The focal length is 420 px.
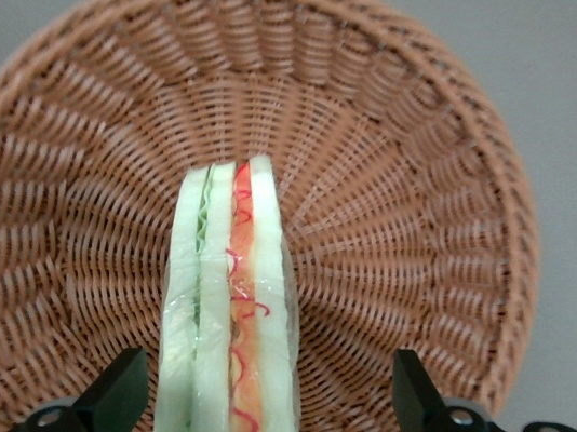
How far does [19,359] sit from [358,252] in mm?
190

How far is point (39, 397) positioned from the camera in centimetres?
22.4

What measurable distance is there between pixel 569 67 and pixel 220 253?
0.241 metres

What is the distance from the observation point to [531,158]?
0.255m

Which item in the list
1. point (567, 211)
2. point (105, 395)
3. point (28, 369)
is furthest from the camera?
point (567, 211)

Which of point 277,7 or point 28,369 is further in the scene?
point 28,369

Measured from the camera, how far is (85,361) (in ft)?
0.806

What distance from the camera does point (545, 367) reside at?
264 mm

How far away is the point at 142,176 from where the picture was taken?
0.239 m

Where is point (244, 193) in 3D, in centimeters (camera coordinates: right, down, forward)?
(-2.0, -1.0, 19.2)

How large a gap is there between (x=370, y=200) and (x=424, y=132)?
4.7cm

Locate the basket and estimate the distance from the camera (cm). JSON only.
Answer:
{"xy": [484, 174], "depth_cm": 20.2}

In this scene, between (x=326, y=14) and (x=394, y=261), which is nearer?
(x=326, y=14)

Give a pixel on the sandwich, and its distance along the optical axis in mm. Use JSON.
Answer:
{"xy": [230, 324], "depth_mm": 159}

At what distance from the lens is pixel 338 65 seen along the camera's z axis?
0.218 meters

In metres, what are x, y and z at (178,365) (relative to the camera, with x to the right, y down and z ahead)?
(-0.040, 0.054, 0.153)

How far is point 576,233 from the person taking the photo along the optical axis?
0.849 feet

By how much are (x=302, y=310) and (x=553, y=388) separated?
17.7 cm

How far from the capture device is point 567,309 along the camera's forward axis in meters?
0.262
